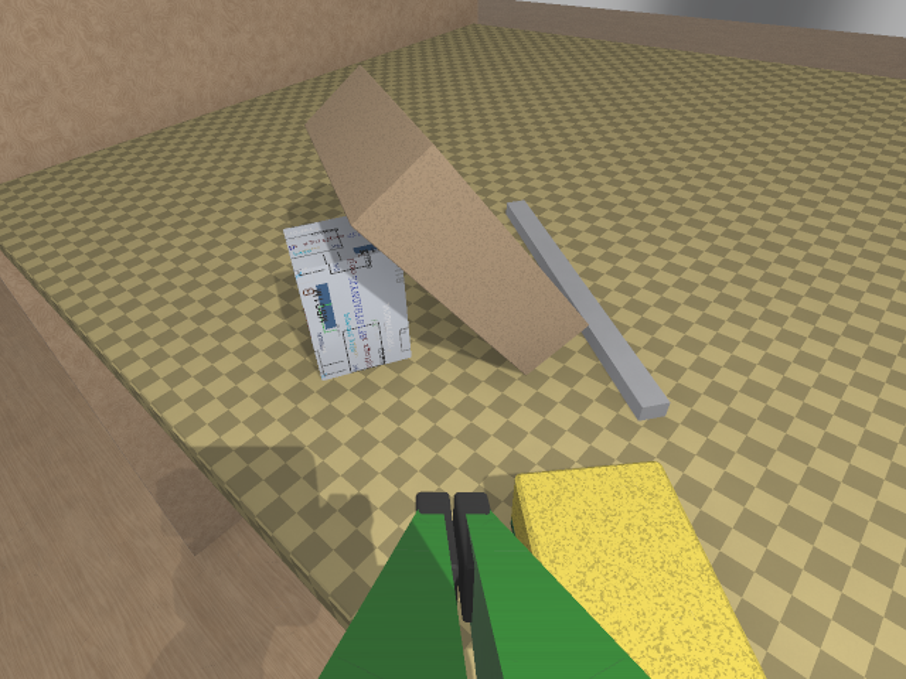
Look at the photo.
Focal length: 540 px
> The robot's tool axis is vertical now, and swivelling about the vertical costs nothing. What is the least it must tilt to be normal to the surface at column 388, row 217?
90 deg
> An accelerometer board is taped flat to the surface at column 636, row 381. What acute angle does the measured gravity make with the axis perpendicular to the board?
1 deg
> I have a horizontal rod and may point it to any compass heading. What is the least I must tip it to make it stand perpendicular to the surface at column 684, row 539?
90 deg
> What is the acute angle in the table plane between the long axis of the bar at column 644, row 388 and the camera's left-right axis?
77 deg
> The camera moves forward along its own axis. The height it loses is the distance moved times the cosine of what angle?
48 deg
